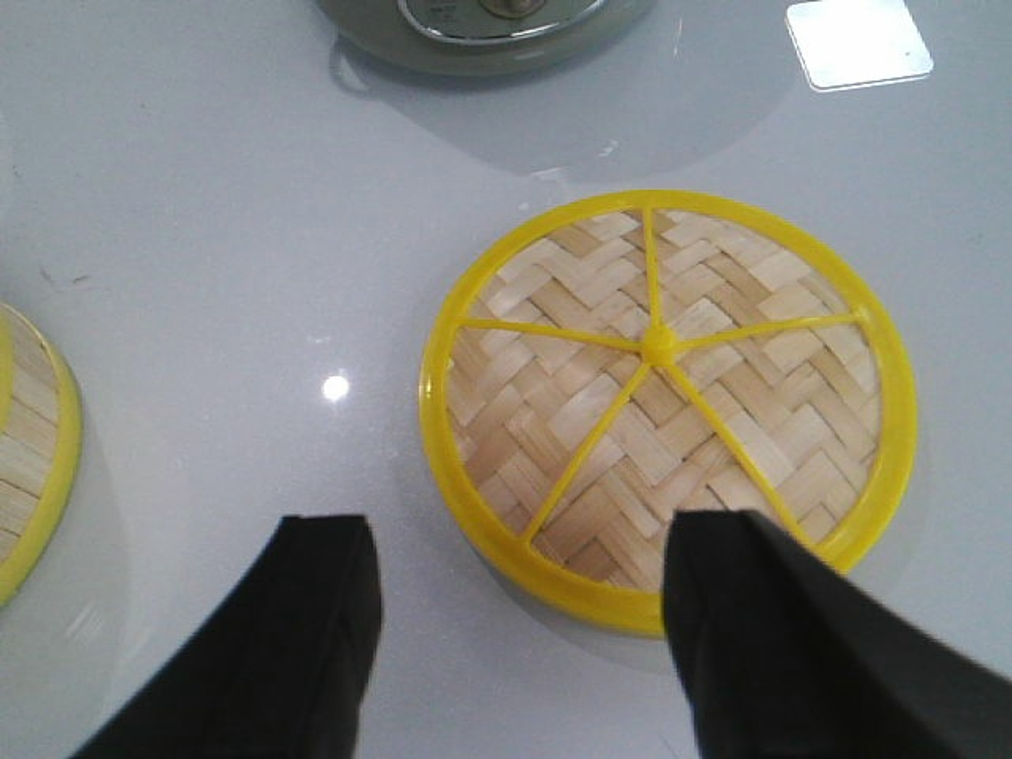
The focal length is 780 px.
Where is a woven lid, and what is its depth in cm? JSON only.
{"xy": [652, 354], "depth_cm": 33.2}
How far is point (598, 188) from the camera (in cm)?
43.8
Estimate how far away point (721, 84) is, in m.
0.466
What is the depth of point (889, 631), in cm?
7.8
